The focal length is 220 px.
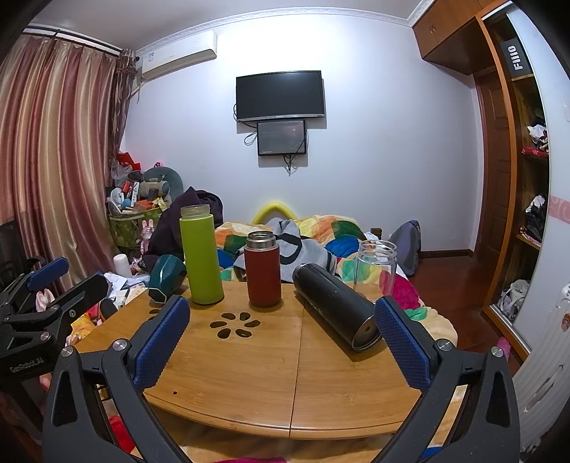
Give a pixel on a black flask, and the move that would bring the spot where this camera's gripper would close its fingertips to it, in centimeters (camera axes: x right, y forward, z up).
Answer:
(337, 308), offset (7.6, 15.0, -6.0)

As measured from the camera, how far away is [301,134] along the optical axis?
1655 millimetres

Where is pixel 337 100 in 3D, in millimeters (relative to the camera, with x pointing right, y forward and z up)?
(492, 1585, 1165)

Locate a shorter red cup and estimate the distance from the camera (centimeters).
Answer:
(262, 268), 36.1 centimeters

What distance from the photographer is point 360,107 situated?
1576 millimetres

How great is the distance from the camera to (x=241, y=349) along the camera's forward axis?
272 millimetres

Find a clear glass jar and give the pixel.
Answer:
(375, 268)

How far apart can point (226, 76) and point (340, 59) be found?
3.452ft

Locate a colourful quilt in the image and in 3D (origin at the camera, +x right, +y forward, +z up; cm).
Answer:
(320, 232), at (19.7, 105.6, 2.2)

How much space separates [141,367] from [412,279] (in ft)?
6.334

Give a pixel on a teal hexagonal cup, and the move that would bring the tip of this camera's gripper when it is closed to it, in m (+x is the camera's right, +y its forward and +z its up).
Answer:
[164, 276], offset (-0.229, 0.257, -0.042)

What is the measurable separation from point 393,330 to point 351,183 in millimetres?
1873

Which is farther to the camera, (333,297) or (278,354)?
(333,297)

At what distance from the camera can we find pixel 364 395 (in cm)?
18.4

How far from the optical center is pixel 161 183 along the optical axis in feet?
5.805

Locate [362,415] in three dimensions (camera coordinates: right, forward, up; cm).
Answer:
(8.5, 15.9, -18.4)

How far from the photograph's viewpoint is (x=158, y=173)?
6.008 feet

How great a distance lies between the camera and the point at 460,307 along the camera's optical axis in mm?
1105

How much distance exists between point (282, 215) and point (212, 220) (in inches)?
62.33

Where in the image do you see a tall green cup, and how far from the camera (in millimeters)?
(200, 256), 367 millimeters

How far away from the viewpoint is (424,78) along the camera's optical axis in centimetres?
136.2

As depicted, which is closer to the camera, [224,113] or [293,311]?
[293,311]
